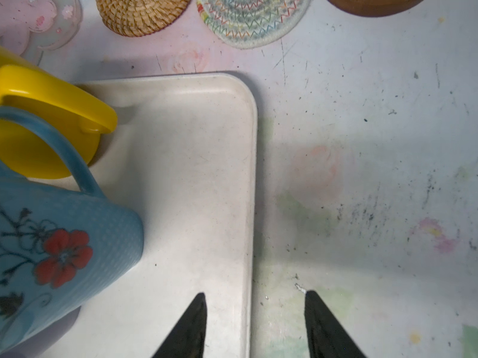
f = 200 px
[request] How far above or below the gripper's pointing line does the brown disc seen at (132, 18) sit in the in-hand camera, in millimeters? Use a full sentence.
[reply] Aligning the fingers with the brown disc seen at (132, 18), as seen in the wrist camera, takes a vertical move of 138 millimetres up.
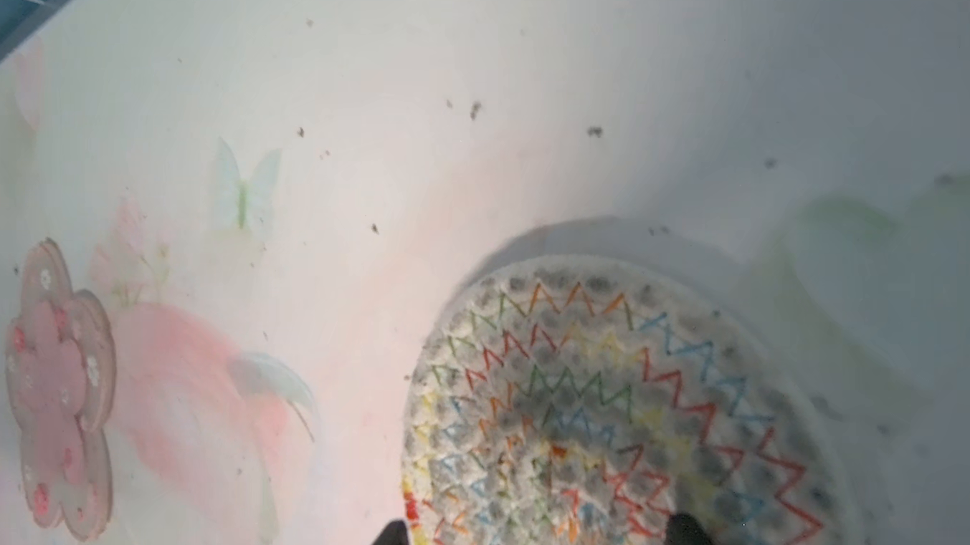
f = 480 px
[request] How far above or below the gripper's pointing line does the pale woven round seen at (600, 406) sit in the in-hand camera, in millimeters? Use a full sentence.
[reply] Aligning the fingers with the pale woven round, as seen in the wrist camera, takes a vertical move of 18 millimetres up.
